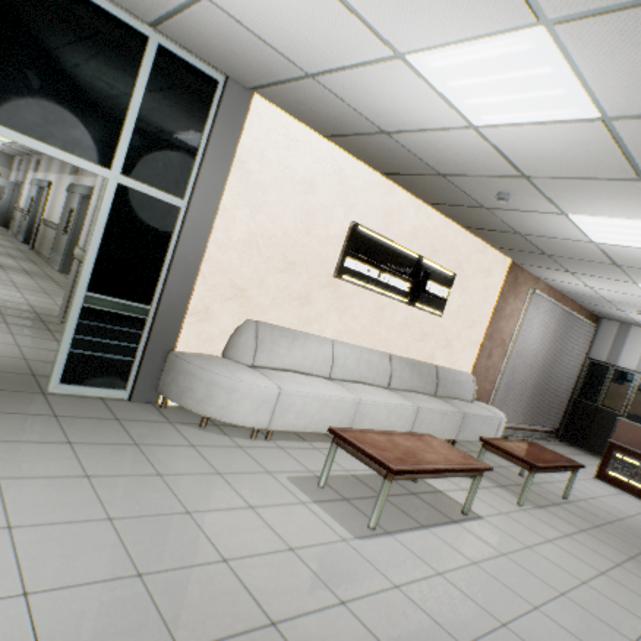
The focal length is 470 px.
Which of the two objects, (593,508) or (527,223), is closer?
(527,223)

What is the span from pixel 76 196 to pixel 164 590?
12.5m

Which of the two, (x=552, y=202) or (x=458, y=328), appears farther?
(x=458, y=328)

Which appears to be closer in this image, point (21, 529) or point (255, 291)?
point (21, 529)

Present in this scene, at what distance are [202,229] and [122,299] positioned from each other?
1.03 meters

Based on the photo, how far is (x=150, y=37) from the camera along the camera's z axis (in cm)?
407

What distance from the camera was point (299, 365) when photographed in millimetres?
5576

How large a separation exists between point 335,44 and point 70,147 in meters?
2.31

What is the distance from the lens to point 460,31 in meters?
2.73

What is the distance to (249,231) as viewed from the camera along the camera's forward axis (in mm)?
5065

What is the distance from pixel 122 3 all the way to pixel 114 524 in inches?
151

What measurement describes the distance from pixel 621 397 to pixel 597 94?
397 inches

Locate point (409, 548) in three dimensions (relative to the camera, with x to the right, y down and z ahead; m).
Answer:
(0.67, 1.73, 3.51)

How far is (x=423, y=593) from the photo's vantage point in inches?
117

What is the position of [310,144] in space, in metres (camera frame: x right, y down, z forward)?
(-0.11, -1.96, 5.28)

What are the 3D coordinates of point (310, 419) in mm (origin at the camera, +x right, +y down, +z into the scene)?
(-102, 1075, 5047)

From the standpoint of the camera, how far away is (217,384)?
4.47 meters

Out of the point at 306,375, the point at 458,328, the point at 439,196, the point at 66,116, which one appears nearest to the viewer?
the point at 66,116

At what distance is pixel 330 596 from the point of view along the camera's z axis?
8.62ft

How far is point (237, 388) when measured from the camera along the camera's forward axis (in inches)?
177

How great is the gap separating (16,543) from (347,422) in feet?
12.0

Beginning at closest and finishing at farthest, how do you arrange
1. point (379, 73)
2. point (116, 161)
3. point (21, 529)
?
point (21, 529) < point (379, 73) < point (116, 161)

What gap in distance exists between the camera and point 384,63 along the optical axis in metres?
3.34
